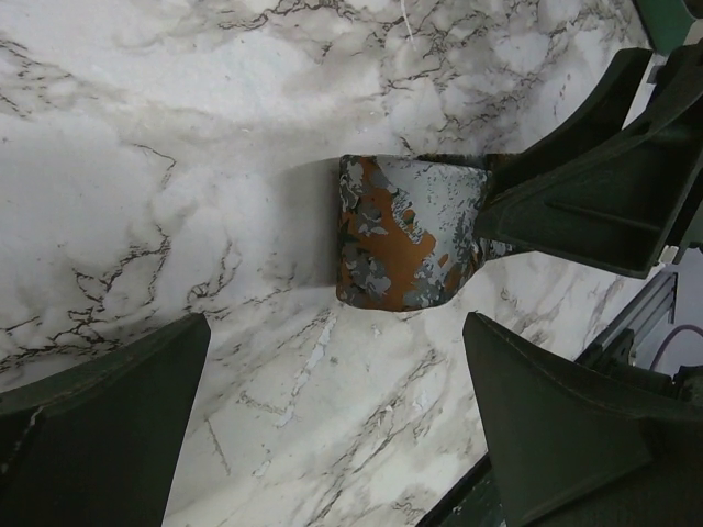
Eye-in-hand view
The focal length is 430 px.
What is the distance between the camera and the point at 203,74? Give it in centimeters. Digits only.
15.0

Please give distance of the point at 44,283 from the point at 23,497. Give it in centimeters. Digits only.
7.9

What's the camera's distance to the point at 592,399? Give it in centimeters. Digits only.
7.6

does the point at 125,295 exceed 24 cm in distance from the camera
no

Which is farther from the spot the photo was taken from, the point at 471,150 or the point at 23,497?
point at 471,150

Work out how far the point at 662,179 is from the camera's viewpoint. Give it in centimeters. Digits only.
18.8

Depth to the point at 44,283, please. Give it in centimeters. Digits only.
12.7

